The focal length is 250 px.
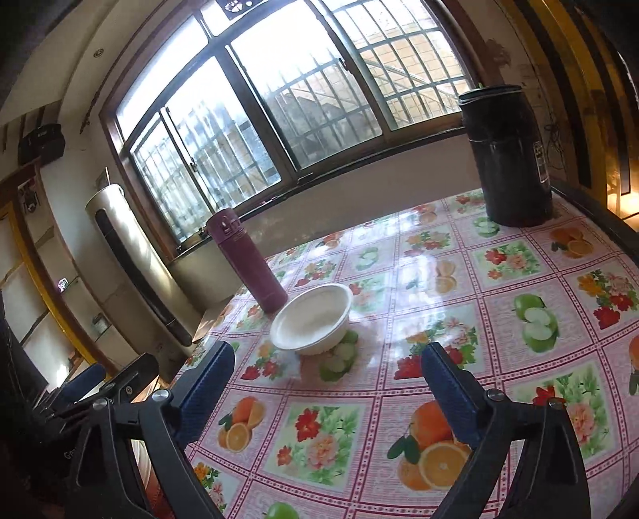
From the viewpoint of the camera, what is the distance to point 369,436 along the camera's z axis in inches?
7.58

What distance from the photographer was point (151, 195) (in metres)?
1.69

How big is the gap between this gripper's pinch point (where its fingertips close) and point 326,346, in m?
0.18

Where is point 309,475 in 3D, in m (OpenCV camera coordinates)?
(-0.016, 0.191, 0.178)

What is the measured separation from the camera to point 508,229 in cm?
33.5

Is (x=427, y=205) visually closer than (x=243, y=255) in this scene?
No

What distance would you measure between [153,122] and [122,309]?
1.57 meters

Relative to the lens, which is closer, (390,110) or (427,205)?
(427,205)

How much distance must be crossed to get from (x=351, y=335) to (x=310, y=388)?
0.09 metres

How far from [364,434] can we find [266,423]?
0.423 ft

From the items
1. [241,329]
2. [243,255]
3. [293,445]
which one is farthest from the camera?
[241,329]

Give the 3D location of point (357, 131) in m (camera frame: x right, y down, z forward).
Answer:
(0.184, -0.837, 1.250)

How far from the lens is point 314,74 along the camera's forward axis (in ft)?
3.57

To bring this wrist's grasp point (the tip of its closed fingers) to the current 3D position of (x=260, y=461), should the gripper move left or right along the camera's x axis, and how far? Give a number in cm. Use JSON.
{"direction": "left", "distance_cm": 7.4}

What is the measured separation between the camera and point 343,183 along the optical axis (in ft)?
3.91

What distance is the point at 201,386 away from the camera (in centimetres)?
7.8

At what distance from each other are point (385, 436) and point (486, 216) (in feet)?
1.42

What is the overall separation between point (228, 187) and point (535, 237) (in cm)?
171.1

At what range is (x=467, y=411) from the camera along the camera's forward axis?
2.55 inches

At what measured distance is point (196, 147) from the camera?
1400 mm

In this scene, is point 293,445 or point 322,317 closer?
point 293,445

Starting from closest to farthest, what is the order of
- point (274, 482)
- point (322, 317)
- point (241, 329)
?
point (274, 482) < point (322, 317) < point (241, 329)

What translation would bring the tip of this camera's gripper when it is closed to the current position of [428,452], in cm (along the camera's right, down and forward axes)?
(8.5, 11.2, 2.4)

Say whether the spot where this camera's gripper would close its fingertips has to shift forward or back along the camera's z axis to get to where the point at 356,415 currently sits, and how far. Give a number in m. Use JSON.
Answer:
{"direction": "forward", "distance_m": 0.091}

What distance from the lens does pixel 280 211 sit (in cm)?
137.6

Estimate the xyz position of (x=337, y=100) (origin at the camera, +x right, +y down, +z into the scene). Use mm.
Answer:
(67, -1016, 1167)

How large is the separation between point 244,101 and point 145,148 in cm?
108.0
